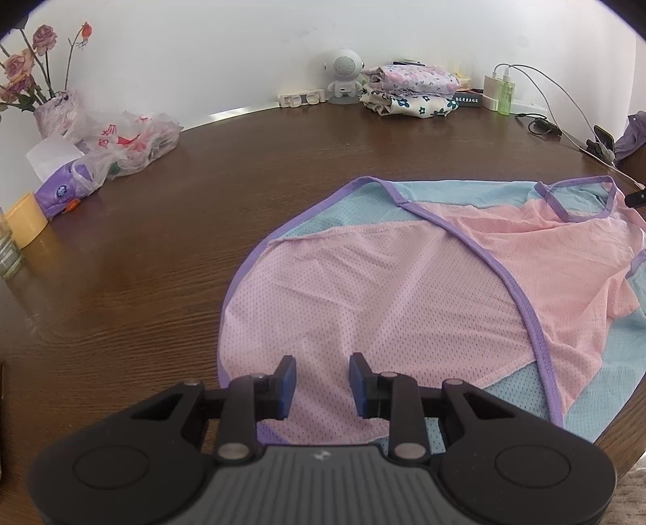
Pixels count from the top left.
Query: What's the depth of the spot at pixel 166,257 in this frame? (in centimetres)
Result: About 25.9cm.
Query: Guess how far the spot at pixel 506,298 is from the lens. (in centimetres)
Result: About 19.1cm.
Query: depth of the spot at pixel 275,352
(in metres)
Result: About 0.182m.
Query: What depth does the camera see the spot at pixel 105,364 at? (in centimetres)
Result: About 18.3cm.
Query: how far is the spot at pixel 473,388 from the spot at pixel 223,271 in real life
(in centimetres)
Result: About 20.3cm.
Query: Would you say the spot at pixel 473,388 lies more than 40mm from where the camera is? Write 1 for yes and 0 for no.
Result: 1
